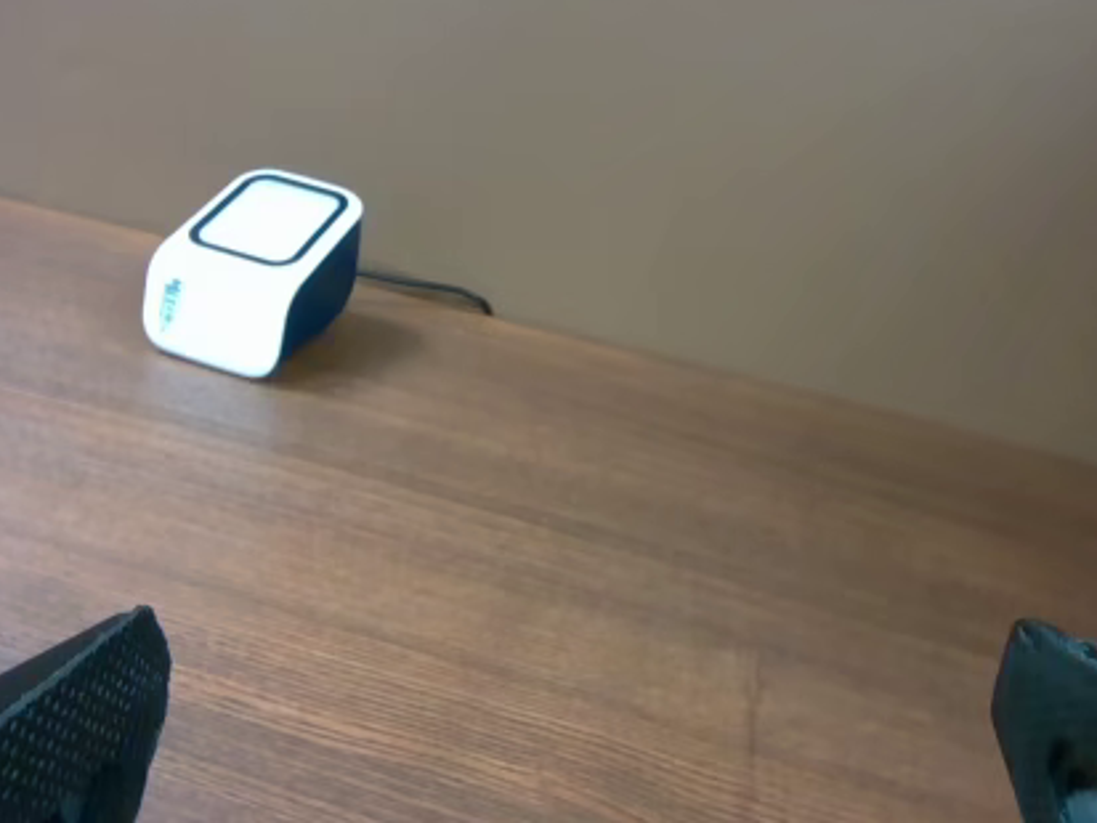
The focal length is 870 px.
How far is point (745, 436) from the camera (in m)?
0.56
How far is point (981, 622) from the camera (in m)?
0.43
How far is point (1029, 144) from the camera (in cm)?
55.0
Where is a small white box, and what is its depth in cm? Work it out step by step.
Position in the image: (253, 269)
Opposite edges: (164, 241), (347, 299)
Span in pixels = sqrt((347 - 164)^2 + (299 - 241)^2) = 192 px
Real span: about 11.1 cm
Distance = focal length * real span / span in pixels = 870 * 11.1 / 192 = 50.3 cm
